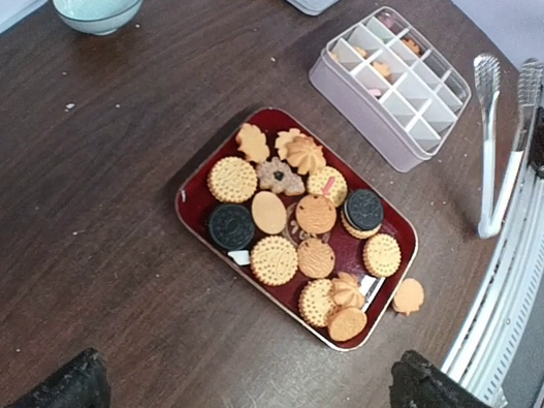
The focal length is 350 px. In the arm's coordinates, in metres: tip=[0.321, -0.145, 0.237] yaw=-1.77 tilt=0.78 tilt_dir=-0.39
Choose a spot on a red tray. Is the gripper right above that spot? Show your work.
Red tray: at (194, 200)
Spot straight below the gripper: (201, 332)
Error right in the image ≈ -0.013 m
Error up in the image ≈ 0.126 m
Image right, in the arm's axes = (cos(yaw), sin(yaw)) = (cos(-1.77), sin(-1.77)) = (-0.198, -0.980)
Image up, in the arm's axes = (-sin(yaw), cos(yaw)) = (0.980, -0.198)
Move = error right × image right + error up × image up = -0.013 × (-0.198, -0.980) + 0.126 × (0.980, -0.198) = (0.126, -0.012) m
New position = tip + move = (0.321, -0.145) + (0.126, -0.012) = (0.447, -0.157) m
Distance to move = √(0.126² + (-0.012)²) = 0.127 m
Lined up (within 0.02 m)? 0.127 ≥ 0.02, so no
